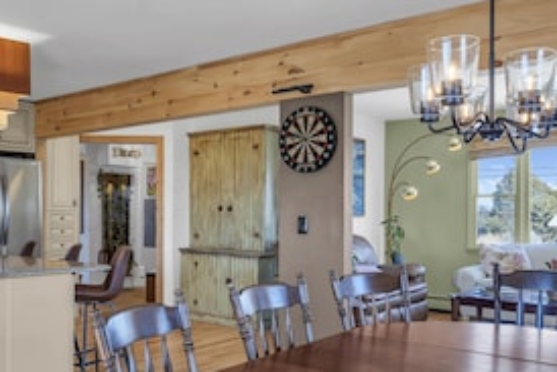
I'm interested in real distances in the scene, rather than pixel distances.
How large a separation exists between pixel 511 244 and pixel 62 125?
4.88 meters

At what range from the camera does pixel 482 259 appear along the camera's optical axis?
6729mm

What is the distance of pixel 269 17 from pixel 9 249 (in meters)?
3.49

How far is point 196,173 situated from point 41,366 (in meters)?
3.57

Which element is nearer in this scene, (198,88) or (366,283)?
(366,283)

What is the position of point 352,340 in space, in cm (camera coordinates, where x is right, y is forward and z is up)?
(26, 220, -57)

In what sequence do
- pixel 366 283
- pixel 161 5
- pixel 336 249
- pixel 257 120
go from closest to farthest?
pixel 366 283 → pixel 161 5 → pixel 336 249 → pixel 257 120

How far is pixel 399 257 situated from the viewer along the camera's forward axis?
287 inches

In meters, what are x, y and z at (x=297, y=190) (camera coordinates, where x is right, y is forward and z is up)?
(0.12, 4.11, -0.03)

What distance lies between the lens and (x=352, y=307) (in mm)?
2817

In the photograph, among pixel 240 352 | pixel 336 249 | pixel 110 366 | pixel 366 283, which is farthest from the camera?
pixel 240 352

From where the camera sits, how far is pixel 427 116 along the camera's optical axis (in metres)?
2.29

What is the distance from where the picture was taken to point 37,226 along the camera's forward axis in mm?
5614

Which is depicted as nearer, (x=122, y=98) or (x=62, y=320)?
(x=62, y=320)

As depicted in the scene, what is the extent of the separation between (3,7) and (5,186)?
2.65 metres

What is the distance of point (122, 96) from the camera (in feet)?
16.7

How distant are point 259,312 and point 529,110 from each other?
46.5 inches

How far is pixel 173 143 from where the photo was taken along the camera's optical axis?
6.71 meters

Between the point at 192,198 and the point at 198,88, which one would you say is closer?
the point at 198,88

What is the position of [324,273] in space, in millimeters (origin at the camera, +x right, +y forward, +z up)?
(285, 3961, -579)

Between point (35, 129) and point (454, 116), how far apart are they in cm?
480

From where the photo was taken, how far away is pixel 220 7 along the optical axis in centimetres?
329

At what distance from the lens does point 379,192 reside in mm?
7730
